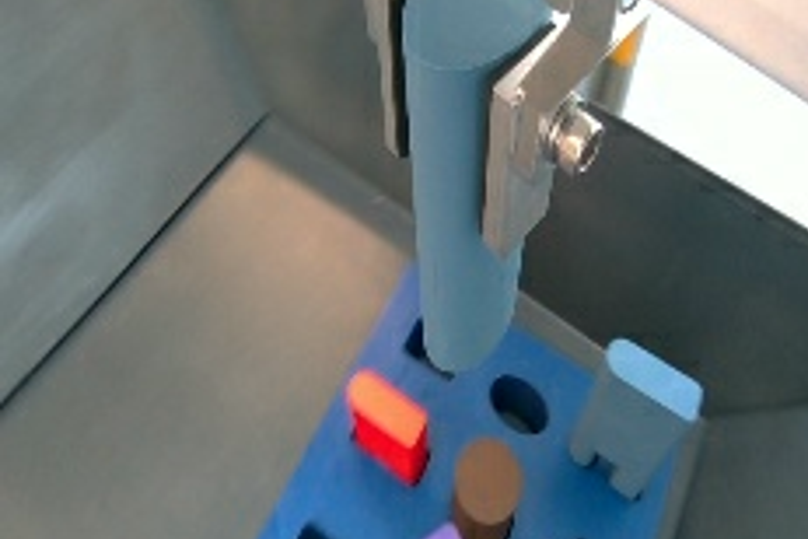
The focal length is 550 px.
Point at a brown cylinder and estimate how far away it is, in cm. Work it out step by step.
Position in the image: (487, 474)
Edges: (457, 492), (520, 498)
Size in pixels = √((520 − 457)² + (498 − 492)²) = 63 px
Real size ≈ 3.7 cm
Depth = focal length × real size ÷ size in pixels = 550 × 3.7 ÷ 63 = 32.3 cm
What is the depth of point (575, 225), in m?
0.448
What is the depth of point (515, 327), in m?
0.431
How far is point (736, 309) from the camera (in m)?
0.403
